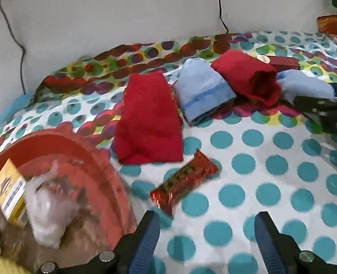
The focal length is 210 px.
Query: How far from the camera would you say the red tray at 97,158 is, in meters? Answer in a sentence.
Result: The distance from the camera to the red tray at 97,158 is 0.19 m.
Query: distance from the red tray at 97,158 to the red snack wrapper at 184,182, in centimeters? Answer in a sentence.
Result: The direct distance between the red tray at 97,158 and the red snack wrapper at 184,182 works out to 8 cm.
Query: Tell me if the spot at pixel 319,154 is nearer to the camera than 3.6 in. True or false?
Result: false
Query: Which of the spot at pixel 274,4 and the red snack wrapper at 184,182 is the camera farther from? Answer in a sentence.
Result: Comparing the spot at pixel 274,4 with the red snack wrapper at 184,182, the object at greater depth is the spot at pixel 274,4.
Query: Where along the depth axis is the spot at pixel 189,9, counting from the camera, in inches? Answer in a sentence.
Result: The spot at pixel 189,9 is at a depth of 13 in.
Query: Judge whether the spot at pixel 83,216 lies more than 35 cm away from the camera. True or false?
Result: false
